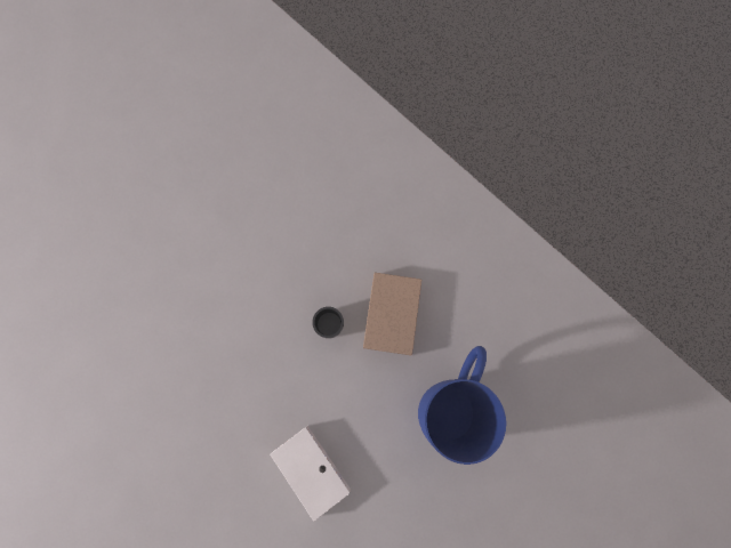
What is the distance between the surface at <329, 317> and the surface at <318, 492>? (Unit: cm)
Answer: 19.5 cm.
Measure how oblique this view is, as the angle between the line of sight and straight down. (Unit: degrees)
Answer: 12°.
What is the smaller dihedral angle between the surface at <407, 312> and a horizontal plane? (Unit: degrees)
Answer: 0°.
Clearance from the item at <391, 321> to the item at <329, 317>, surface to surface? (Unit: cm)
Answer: 2.6 cm.
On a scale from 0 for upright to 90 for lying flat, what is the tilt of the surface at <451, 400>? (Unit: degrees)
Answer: 90°.
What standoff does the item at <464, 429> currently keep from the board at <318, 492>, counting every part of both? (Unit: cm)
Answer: 10.4 cm.
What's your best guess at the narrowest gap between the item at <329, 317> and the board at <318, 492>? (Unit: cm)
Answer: 10.2 cm.
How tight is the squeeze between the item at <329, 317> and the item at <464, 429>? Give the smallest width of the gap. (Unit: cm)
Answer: 11.8 cm.
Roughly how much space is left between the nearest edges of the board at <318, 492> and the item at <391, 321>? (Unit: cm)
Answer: 11.0 cm.
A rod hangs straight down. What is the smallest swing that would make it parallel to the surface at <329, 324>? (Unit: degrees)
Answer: 90°.
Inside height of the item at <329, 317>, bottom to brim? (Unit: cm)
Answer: 2.5 cm.
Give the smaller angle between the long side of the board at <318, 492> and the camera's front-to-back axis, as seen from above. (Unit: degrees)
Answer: 40°.
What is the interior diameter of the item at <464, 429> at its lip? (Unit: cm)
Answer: 7.5 cm.
